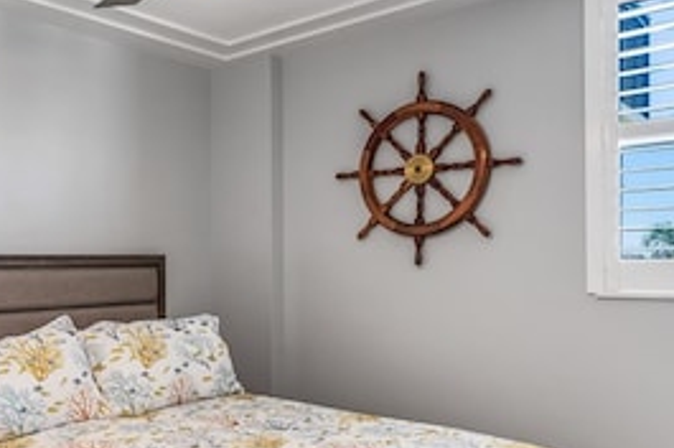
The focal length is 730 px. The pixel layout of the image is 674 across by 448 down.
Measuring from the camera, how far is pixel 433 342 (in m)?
3.61

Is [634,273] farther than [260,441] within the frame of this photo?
Yes

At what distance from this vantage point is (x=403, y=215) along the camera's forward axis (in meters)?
3.70

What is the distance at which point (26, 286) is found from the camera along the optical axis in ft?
10.0

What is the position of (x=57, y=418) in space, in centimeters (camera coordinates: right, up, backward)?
(-102, -71, -248)

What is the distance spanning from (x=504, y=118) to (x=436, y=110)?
1.01 feet

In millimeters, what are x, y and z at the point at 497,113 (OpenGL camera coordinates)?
(658, 476, -3495)

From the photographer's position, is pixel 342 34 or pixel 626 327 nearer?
pixel 626 327

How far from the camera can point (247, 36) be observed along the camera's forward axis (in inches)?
153

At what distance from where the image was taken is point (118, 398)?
9.18 ft

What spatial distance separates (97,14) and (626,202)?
7.90ft

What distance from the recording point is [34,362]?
2.53m

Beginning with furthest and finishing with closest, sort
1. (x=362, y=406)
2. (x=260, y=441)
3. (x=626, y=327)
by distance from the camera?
(x=362, y=406), (x=626, y=327), (x=260, y=441)

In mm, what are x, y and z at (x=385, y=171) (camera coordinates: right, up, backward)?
(201, 247, -3753)

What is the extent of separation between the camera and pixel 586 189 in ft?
10.8

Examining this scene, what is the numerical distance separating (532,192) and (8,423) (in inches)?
92.7

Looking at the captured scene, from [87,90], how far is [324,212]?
1.39 meters

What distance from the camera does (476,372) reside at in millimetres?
3501

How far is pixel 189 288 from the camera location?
4.12m

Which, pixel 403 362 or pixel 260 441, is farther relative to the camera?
pixel 403 362

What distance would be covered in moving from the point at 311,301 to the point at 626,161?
1597 millimetres

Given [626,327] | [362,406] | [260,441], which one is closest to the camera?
[260,441]

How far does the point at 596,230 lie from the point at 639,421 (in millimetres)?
767
